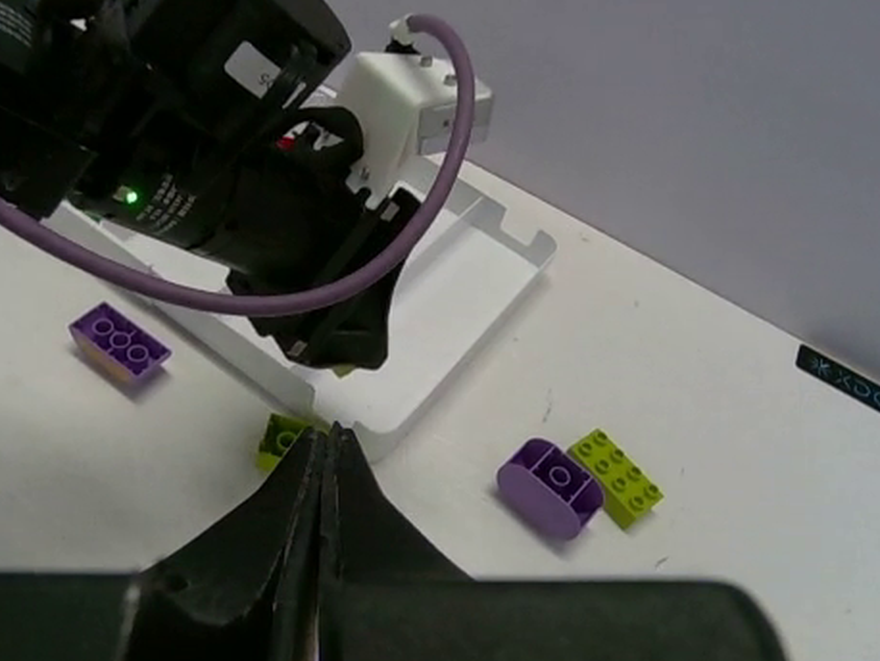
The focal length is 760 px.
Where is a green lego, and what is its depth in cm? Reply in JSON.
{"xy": [631, 496], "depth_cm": 49.8}
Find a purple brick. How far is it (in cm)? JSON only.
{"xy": [131, 356], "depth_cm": 50.1}
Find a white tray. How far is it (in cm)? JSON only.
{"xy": [467, 273], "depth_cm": 62.7}
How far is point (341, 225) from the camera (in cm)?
35.1
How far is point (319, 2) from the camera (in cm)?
27.2
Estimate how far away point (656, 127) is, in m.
0.61
